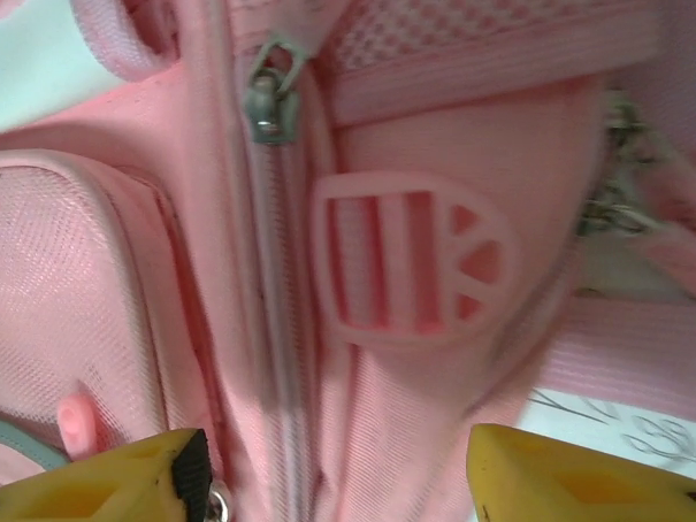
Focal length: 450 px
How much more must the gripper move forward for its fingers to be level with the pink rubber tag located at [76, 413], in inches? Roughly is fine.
Roughly 1 inch.
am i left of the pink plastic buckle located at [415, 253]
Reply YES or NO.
YES.
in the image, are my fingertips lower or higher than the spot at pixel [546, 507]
The fingertips are higher in the image.
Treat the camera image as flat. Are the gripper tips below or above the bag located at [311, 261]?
In the camera image, the gripper tips are below the bag located at [311, 261].
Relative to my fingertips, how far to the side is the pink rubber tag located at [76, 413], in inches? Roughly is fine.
3 inches to the left.
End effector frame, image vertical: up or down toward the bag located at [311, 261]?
Up.
